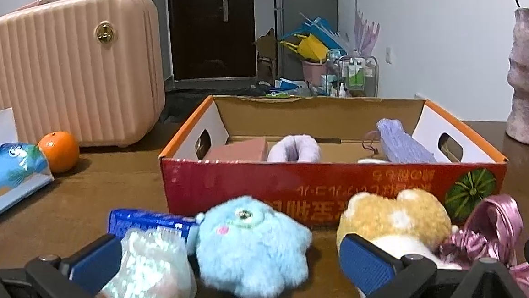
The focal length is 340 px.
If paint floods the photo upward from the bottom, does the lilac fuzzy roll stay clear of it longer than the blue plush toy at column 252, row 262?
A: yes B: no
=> A
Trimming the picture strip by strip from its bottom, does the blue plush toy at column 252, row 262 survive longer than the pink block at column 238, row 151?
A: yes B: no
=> B
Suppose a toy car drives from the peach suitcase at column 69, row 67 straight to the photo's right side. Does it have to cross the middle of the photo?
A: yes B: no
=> A
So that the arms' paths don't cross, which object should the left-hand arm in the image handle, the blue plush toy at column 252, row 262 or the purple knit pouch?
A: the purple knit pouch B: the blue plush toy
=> B
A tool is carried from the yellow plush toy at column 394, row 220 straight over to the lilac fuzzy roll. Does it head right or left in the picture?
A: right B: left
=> B
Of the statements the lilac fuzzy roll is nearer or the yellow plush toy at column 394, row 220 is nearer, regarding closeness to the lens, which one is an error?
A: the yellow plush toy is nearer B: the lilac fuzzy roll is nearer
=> B
